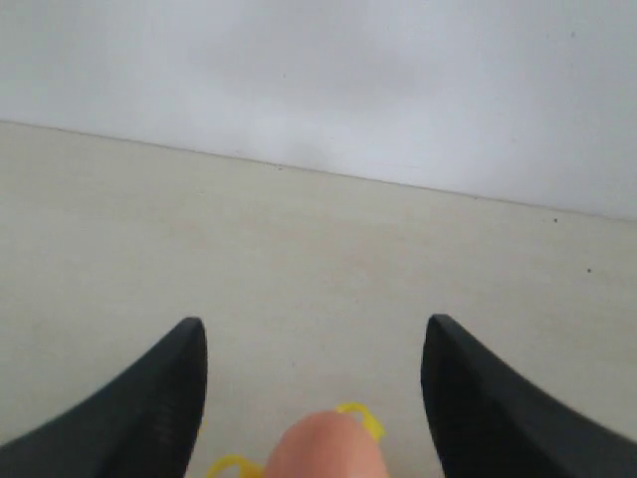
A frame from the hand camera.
Along the approach axis only, how far from the fingertips to the brown egg, in cm?
Approximately 1.4cm.
What left-right and up-down translation of the end effector aligns it with the brown egg, leaving depth alone, in cm?
Right by 0.3cm and down by 4.4cm.
